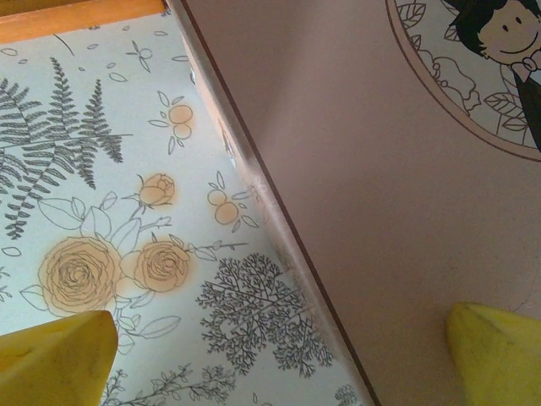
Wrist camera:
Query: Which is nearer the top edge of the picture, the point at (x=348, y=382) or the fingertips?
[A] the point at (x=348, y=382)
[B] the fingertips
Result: B
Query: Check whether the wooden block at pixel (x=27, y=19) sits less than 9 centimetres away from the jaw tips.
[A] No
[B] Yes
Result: A
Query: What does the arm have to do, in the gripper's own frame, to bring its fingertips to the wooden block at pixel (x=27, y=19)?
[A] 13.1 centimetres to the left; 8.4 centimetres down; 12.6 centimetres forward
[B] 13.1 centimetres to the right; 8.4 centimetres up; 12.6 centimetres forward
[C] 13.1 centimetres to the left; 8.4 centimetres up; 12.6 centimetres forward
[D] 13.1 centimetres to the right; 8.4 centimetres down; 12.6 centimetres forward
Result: C
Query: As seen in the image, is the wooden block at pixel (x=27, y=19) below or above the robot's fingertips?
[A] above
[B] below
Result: A
